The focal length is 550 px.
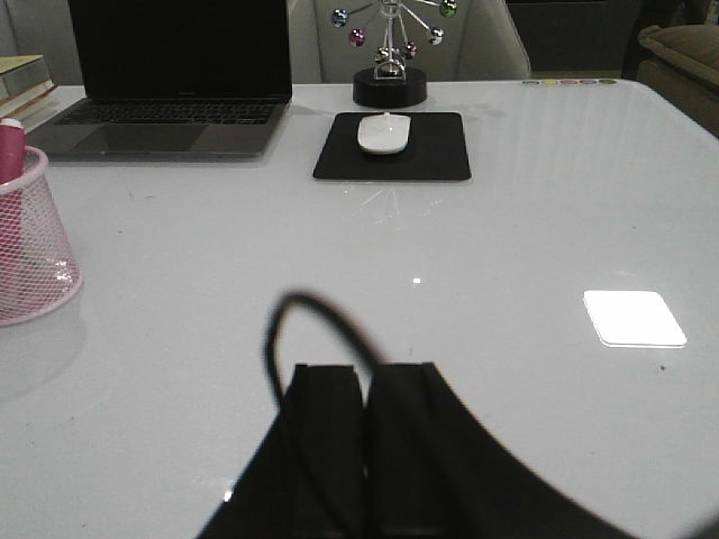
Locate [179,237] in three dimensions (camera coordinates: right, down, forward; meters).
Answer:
(-0.153, -0.017, 0.479)

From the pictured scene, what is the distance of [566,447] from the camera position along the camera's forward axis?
28.8 centimetres

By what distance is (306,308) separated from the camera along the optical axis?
39.2 centimetres

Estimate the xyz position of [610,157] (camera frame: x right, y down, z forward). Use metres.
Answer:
(0.272, -0.106, 0.596)

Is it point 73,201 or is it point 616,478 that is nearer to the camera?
point 616,478

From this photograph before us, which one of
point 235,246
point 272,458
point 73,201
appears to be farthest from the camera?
point 73,201

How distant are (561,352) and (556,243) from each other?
13.3 cm

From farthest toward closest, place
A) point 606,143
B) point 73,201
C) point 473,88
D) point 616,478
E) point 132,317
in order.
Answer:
1. point 473,88
2. point 606,143
3. point 73,201
4. point 132,317
5. point 616,478

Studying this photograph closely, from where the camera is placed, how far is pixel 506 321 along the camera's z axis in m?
0.373

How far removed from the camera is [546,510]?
66mm

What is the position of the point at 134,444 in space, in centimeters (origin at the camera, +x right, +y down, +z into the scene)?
(-11.9, 10.0, 29.9)

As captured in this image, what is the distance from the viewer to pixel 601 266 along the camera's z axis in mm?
425

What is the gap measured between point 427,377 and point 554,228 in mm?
409

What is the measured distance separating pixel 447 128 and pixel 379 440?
629mm

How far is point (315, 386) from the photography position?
10.2 cm

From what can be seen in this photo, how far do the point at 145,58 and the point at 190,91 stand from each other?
0.072 m

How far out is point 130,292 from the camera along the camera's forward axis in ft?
1.360

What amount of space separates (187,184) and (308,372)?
497 millimetres

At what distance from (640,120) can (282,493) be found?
0.739 meters

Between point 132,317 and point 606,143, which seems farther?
point 606,143

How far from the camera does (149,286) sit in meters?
0.419

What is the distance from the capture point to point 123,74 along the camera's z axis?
78.7 cm

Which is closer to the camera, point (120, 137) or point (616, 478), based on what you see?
point (616, 478)
